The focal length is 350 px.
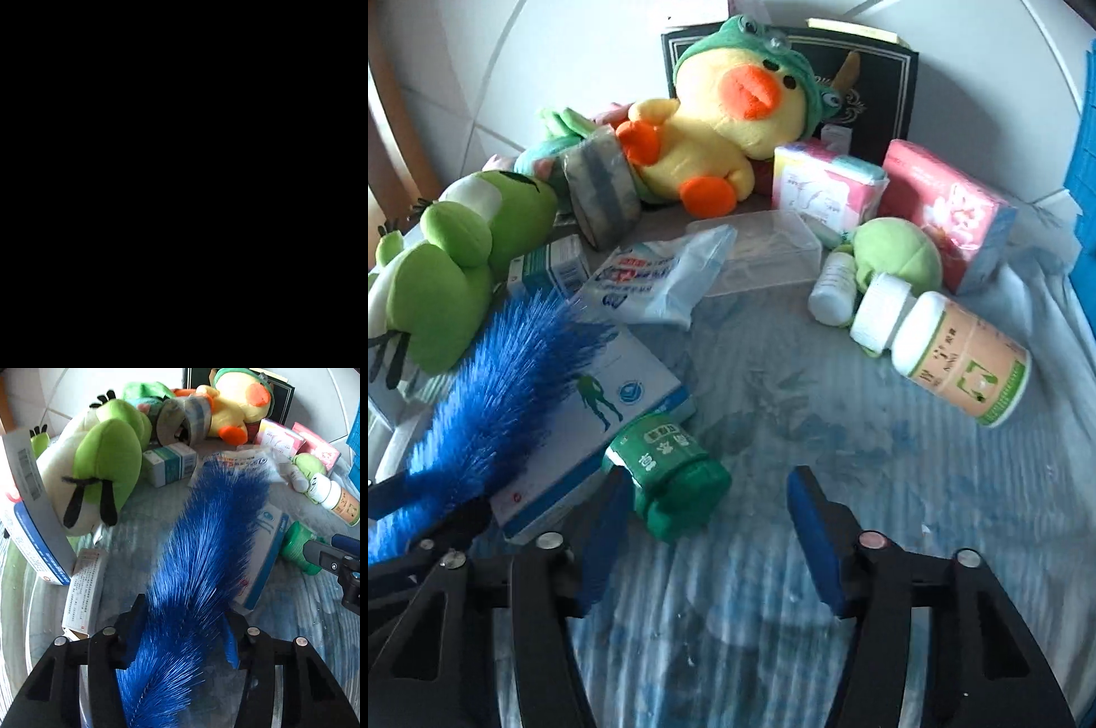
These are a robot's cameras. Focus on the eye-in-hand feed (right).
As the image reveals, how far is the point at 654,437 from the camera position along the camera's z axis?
128mm

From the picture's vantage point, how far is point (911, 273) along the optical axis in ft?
0.592

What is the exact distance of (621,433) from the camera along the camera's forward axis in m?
0.131

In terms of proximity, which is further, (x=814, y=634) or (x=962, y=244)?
(x=962, y=244)

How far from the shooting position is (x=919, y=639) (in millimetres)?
100

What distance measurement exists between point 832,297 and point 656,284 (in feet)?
0.315

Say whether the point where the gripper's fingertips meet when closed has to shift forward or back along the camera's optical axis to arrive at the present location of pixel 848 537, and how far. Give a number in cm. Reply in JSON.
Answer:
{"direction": "back", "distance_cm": 4.9}

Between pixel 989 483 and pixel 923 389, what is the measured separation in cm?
6.8

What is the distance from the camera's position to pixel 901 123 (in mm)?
276

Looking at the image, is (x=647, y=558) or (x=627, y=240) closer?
(x=647, y=558)

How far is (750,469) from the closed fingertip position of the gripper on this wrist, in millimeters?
29

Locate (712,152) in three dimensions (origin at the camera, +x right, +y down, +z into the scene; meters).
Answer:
(-0.013, -0.158, 0.224)

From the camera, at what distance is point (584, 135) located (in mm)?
219

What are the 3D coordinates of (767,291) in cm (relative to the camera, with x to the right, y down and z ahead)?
(2.2, -4.6, 21.5)

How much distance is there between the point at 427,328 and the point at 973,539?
0.313 m

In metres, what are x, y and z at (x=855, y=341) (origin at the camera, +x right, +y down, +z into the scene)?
(0.071, -0.013, 0.190)

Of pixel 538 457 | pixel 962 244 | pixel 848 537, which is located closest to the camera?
pixel 848 537

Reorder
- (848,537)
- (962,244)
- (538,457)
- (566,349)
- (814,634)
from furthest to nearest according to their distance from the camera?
(962,244) → (566,349) → (538,457) → (814,634) → (848,537)

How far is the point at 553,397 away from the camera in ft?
0.490

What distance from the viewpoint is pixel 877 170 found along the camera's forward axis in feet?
0.672

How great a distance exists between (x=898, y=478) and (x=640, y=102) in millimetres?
299

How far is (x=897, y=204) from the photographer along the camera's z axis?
9.35 inches

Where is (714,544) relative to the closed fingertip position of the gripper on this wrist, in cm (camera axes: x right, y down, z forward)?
(0.0, 3.4, 0.7)

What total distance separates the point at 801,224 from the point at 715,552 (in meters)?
0.206

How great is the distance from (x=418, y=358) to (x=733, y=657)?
0.744 ft

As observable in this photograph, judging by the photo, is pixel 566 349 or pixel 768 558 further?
pixel 566 349

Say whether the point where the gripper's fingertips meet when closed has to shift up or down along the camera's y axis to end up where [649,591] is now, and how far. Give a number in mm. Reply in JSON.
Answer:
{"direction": "down", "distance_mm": 54}
